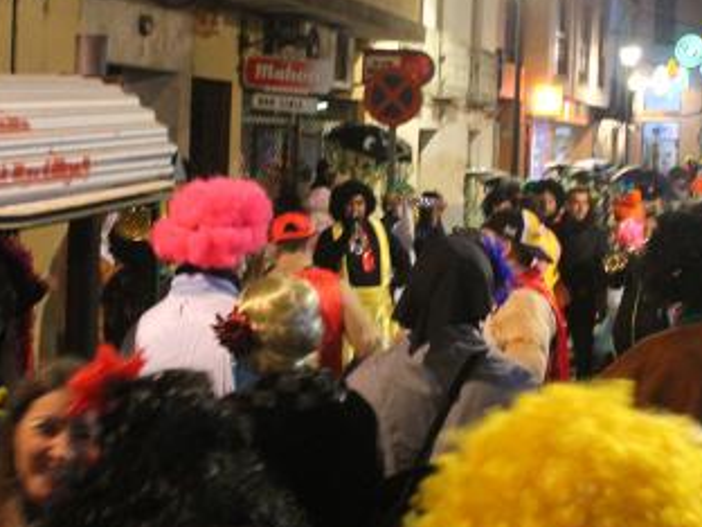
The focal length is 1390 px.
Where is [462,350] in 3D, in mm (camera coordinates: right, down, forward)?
(391, 304, 4892)

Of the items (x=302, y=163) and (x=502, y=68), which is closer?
(x=302, y=163)

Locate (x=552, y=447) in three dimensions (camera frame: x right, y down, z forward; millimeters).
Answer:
(372, 339, 2576)

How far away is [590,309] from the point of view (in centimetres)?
1250

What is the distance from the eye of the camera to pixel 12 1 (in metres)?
11.2

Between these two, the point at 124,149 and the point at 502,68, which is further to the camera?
the point at 502,68

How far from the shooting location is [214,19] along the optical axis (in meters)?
15.2

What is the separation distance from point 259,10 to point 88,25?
13.0 feet

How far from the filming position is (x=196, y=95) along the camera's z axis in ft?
51.6

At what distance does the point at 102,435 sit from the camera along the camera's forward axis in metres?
2.97

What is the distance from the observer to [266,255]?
28.3ft

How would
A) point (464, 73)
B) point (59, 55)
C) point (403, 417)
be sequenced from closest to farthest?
1. point (403, 417)
2. point (59, 55)
3. point (464, 73)

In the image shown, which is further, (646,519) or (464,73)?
(464,73)

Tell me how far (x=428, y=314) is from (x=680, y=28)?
65734mm

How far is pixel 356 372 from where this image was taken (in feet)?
16.3

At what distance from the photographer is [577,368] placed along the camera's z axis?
12.1 m

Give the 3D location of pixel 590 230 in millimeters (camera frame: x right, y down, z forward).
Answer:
(2189, -297, 12659)

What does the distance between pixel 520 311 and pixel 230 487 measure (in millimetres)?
4580

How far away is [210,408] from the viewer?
9.87 ft

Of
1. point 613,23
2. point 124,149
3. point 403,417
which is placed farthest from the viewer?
point 613,23

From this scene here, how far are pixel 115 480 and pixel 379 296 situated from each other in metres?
7.27

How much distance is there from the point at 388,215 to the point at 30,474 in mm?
10241

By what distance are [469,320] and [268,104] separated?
11.0 metres
